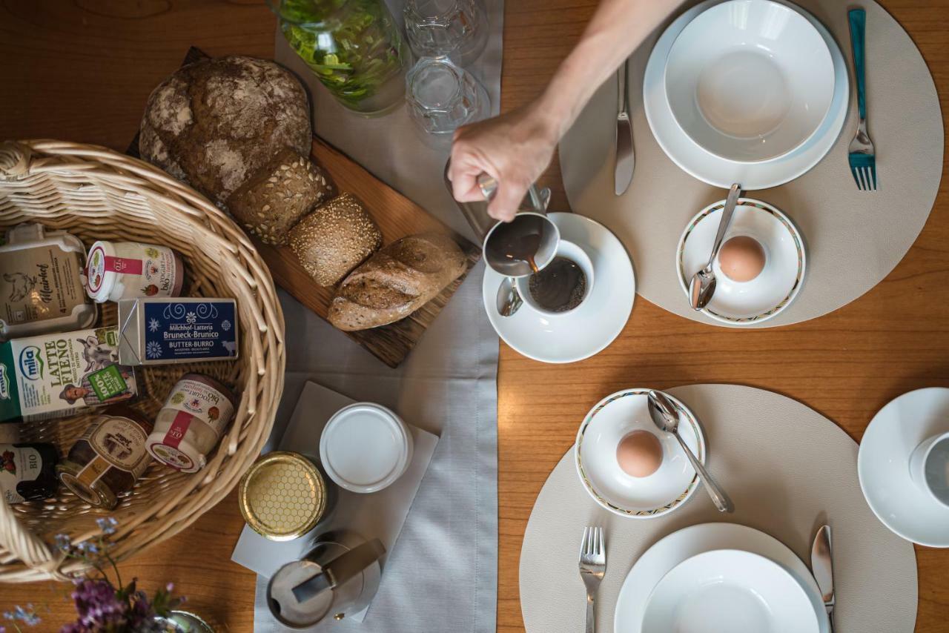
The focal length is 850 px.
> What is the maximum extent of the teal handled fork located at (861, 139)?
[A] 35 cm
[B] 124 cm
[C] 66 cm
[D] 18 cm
D
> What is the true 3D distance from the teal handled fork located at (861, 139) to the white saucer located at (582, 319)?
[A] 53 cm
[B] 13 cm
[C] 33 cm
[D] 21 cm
C
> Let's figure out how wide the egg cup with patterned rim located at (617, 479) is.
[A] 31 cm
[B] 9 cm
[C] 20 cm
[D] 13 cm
D
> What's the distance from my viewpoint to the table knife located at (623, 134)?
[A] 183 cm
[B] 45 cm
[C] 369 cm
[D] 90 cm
D
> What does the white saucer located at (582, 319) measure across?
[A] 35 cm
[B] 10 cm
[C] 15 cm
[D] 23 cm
C
